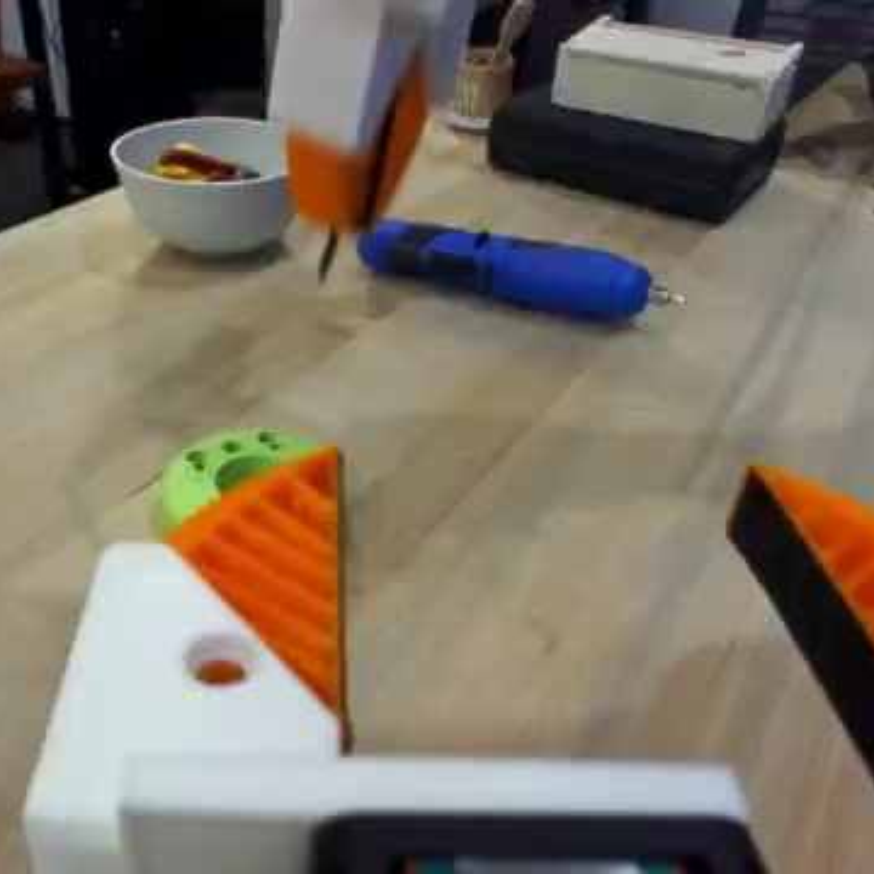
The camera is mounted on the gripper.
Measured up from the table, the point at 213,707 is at 20.6 cm.
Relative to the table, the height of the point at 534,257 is 4.0 cm.
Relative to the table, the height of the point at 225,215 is 4.9 cm.
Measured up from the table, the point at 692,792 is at 21.5 cm.
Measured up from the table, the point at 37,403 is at 0.0 cm.
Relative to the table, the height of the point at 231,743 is 20.7 cm.
